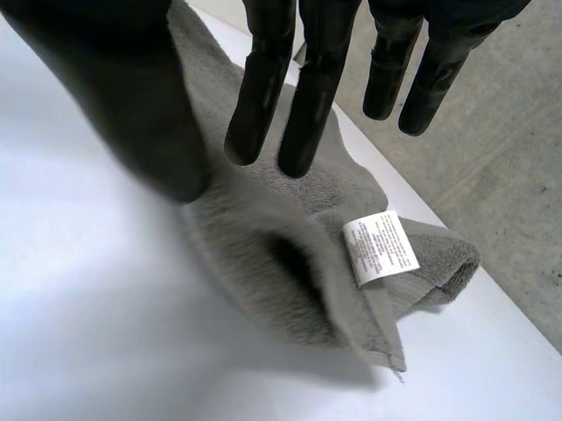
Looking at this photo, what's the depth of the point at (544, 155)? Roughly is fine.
approx. 55 cm
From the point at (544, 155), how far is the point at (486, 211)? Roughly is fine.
approx. 12 cm
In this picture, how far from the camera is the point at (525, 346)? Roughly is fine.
approx. 46 cm
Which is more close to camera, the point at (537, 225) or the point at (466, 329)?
the point at (466, 329)
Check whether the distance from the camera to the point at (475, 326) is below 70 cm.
yes
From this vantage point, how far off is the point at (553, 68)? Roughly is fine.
approx. 55 cm
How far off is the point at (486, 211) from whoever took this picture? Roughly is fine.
approx. 60 cm
